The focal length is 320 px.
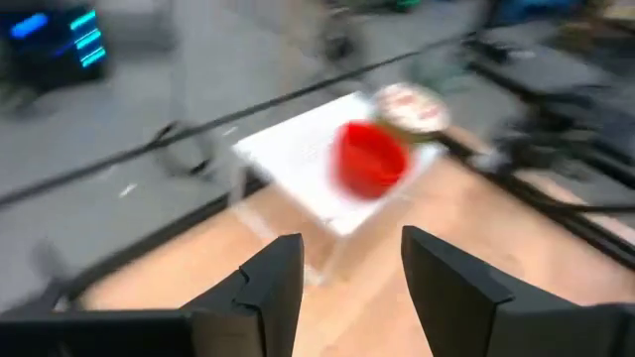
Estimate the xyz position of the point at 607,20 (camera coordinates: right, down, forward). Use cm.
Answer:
(245.8, -138.0, 272.5)

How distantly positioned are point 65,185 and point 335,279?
161.7 centimetres

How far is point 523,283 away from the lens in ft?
0.21

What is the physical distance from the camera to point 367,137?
55.4 centimetres

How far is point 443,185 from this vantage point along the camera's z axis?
2.777 feet

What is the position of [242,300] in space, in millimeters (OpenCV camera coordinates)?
(-15, 23, 61)

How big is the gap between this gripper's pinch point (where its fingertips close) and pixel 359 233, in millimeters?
566

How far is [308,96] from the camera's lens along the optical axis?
8.217 feet

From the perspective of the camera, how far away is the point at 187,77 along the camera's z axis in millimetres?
2420

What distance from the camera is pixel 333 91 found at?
99.57 inches

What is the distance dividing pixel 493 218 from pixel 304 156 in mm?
529

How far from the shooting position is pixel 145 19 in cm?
283.3

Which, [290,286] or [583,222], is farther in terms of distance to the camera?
[583,222]

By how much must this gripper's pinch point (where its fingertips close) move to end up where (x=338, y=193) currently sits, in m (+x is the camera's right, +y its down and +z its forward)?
(0.020, 0.001, 0.410)

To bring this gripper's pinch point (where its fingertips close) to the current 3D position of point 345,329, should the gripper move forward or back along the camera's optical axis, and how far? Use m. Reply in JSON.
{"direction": "forward", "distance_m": 0.400}

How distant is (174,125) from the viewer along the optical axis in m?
2.01

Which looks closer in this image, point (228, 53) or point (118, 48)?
point (118, 48)

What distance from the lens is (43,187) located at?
152.9 cm

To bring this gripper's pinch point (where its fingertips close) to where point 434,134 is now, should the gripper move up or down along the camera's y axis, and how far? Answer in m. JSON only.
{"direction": "up", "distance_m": 0.106}

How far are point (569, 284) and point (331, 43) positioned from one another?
10.127ft

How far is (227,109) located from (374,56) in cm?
170.7

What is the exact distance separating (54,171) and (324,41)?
2.59m

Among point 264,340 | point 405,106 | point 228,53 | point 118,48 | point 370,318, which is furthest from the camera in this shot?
point 228,53

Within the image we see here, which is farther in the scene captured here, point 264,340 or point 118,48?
point 118,48

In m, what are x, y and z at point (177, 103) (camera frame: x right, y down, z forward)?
(-0.974, -0.531, 2.176)

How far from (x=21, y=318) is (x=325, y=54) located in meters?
3.30

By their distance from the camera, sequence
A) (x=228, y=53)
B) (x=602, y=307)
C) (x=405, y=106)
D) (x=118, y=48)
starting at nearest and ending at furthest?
1. (x=602, y=307)
2. (x=405, y=106)
3. (x=118, y=48)
4. (x=228, y=53)
